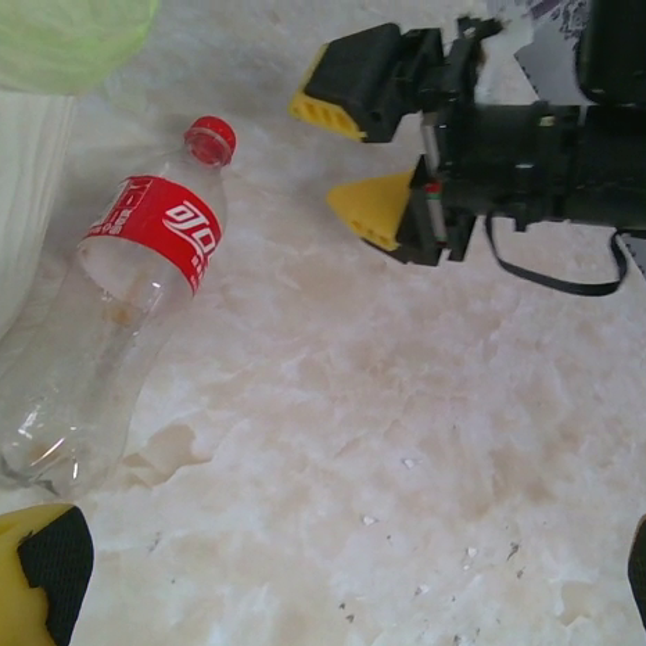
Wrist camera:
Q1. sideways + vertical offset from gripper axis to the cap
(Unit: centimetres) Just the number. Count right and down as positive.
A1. [-9.2, -4.0]

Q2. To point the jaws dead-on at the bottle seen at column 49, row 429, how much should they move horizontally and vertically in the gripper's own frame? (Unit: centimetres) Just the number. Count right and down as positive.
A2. [-15.4, 8.6]

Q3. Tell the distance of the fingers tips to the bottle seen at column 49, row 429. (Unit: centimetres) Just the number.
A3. 23.2

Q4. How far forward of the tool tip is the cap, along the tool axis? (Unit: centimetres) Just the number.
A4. 29.2

